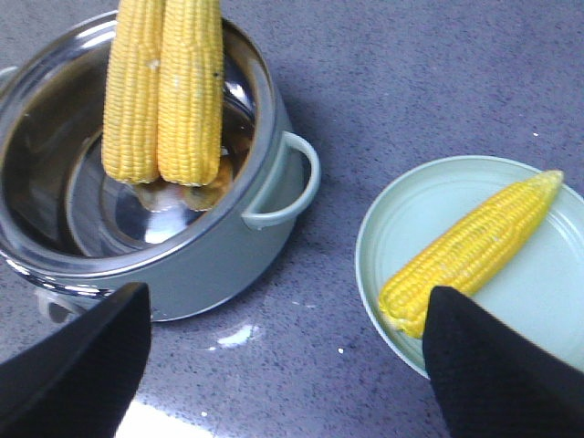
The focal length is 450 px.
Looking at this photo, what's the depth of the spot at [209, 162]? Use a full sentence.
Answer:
The distance from the camera to the spot at [209, 162] is 37 centimeters.
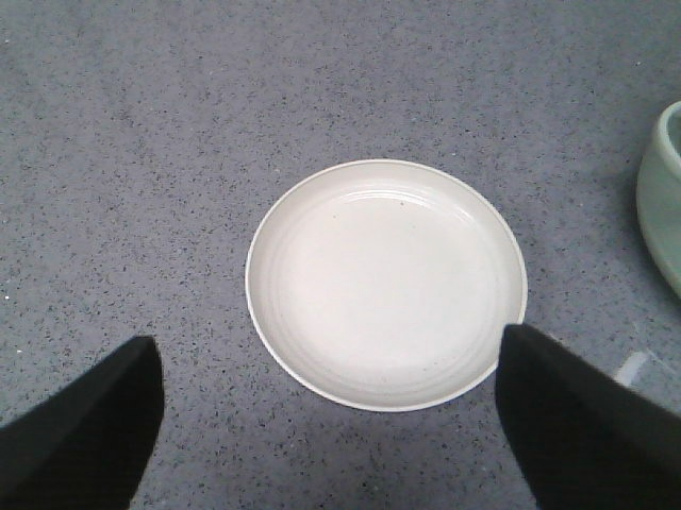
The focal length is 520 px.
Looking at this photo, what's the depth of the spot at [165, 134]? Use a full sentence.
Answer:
The distance from the camera to the spot at [165, 134] is 49 centimeters.
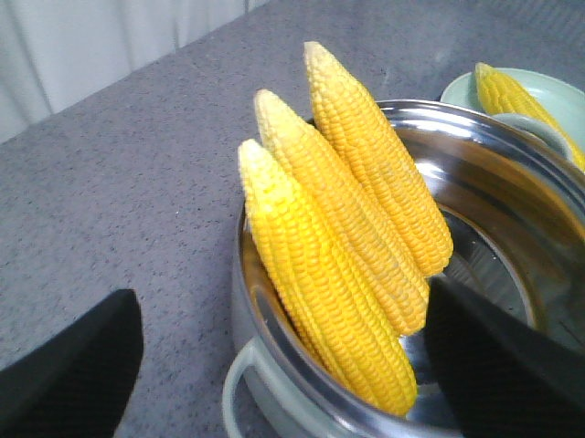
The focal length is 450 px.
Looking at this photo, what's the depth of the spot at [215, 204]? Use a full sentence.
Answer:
The distance from the camera to the spot at [215, 204] is 45 centimeters.
